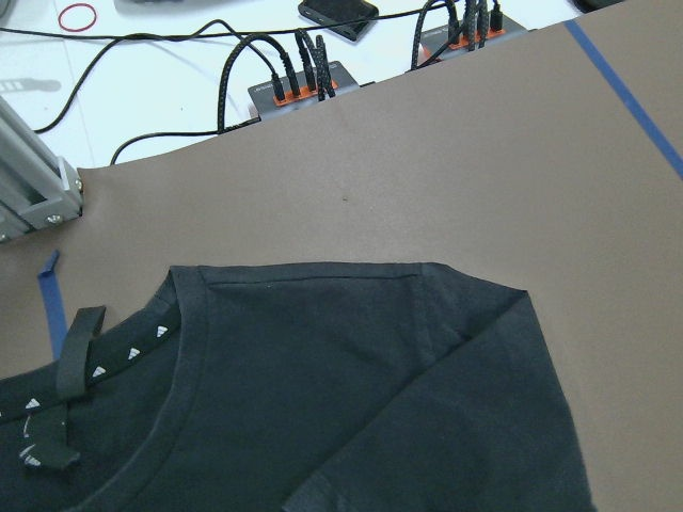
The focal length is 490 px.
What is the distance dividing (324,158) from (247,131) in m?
0.057

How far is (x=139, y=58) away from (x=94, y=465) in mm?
404

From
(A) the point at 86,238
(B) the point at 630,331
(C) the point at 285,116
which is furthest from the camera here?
(C) the point at 285,116

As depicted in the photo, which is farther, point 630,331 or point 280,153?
point 280,153

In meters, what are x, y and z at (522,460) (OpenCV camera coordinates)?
(0.092, 0.106, 0.253)

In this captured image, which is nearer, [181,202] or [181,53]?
[181,202]

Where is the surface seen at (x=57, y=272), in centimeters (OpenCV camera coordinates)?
(-17.1, 1.1, 29.6)

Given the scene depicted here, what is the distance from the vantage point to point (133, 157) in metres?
0.452

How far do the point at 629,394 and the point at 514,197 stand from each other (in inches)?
5.15

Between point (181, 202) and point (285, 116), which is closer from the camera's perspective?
point (181, 202)

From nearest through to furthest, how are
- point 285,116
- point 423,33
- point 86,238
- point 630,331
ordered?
point 630,331, point 86,238, point 285,116, point 423,33

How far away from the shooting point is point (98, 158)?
455 millimetres

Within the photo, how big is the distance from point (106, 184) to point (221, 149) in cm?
7.6

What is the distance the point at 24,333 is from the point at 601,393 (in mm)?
326

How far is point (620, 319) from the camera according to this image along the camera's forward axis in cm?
28.5

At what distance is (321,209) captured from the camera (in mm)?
314

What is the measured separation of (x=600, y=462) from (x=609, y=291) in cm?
9.6

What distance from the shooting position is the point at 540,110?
343 millimetres

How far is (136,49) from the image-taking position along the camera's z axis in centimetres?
50.6

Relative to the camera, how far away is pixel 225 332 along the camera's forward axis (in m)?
0.277

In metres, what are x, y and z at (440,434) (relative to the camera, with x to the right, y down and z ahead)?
(0.051, 0.095, 0.260)

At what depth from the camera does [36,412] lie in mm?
262

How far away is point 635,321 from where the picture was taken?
28.5 cm
